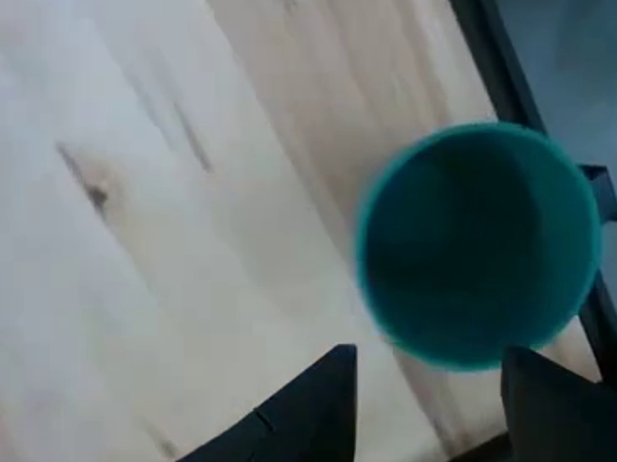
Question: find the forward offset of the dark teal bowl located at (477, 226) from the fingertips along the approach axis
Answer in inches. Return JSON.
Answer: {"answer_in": 5.8}

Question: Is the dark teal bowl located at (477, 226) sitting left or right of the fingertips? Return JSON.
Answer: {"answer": "right"}

